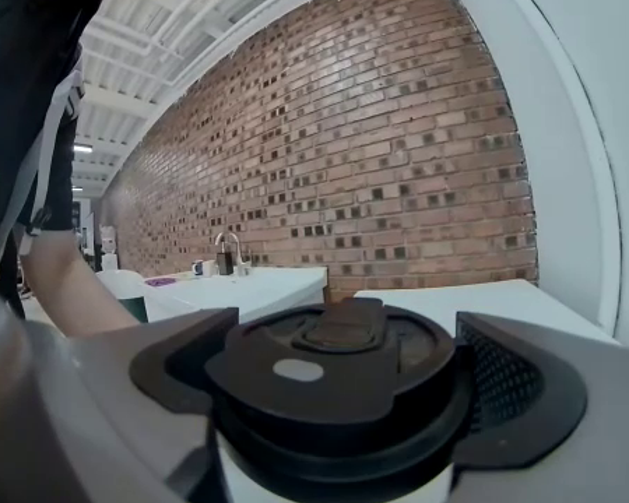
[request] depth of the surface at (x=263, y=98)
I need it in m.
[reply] 1.048 metres.
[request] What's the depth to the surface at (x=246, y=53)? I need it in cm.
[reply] 110.7 centimetres.
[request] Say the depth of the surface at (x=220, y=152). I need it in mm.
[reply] 1300 millimetres.
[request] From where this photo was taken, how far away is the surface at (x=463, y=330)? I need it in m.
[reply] 0.091 metres.
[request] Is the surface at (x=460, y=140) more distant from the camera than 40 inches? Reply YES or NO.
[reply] NO.
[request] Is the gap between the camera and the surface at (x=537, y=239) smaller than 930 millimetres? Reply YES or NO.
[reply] YES.
